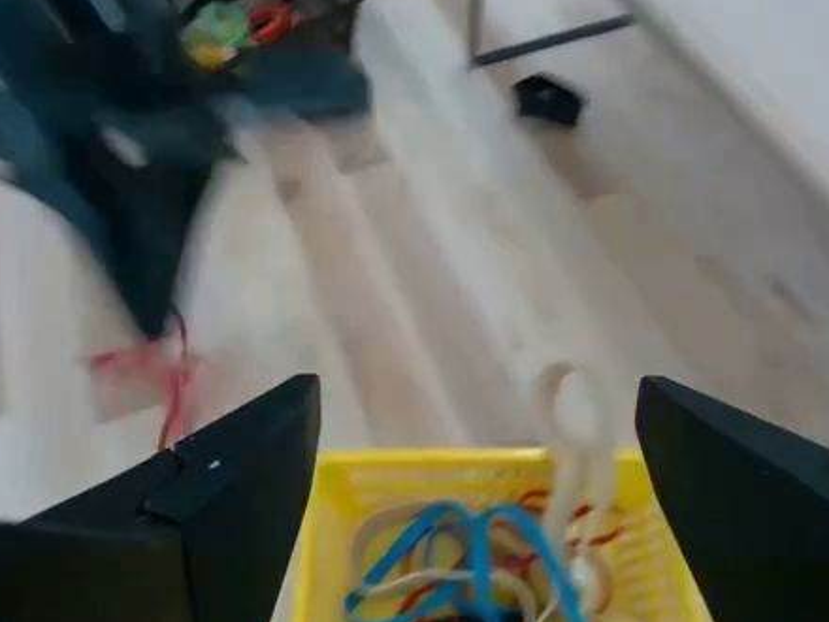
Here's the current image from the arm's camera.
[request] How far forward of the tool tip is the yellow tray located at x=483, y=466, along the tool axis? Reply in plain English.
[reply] The forward distance from the fingertips along the gripper's pointing direction to the yellow tray located at x=483, y=466 is 12.1cm.
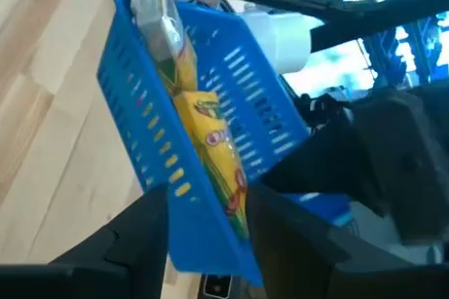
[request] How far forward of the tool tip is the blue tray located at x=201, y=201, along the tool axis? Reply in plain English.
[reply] The forward distance from the fingertips along the gripper's pointing direction to the blue tray located at x=201, y=201 is 3.2cm.
